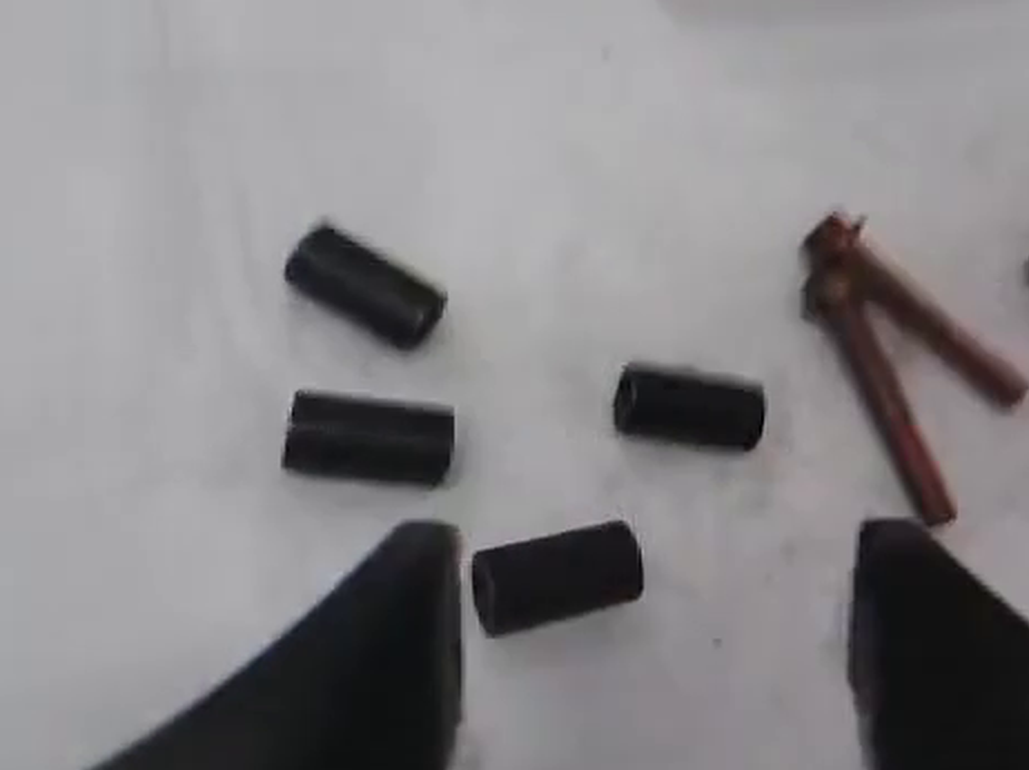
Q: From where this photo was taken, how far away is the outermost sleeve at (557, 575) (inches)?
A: 8.9 in
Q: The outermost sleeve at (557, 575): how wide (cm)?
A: 1.8 cm
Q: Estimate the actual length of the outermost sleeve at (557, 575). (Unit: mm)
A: 35 mm
